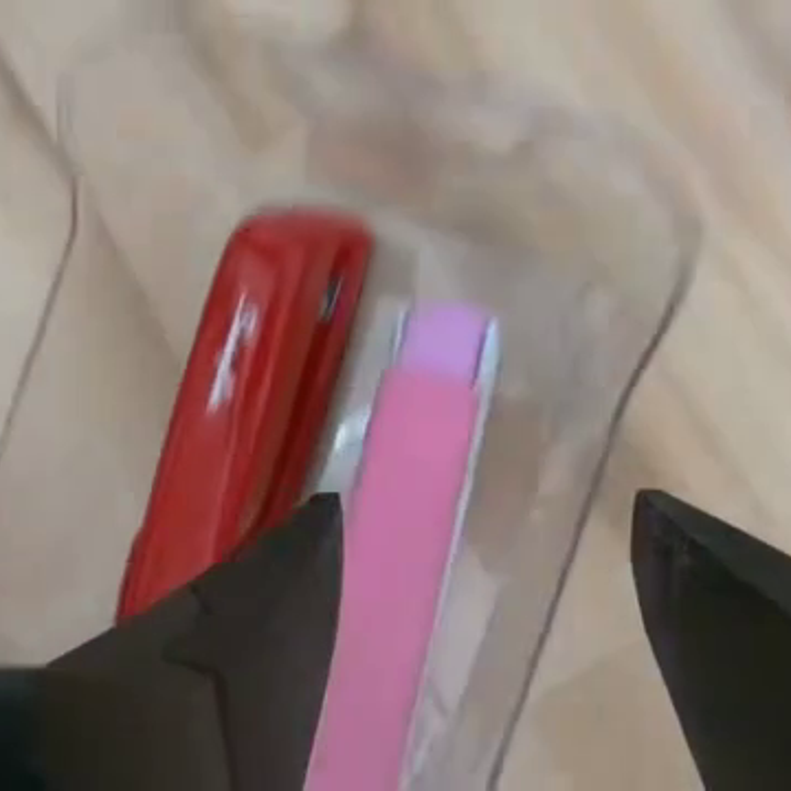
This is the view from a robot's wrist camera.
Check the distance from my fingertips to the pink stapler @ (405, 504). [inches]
3.8
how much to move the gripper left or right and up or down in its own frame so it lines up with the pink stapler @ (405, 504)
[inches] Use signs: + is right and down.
[-0.7, 1.7]
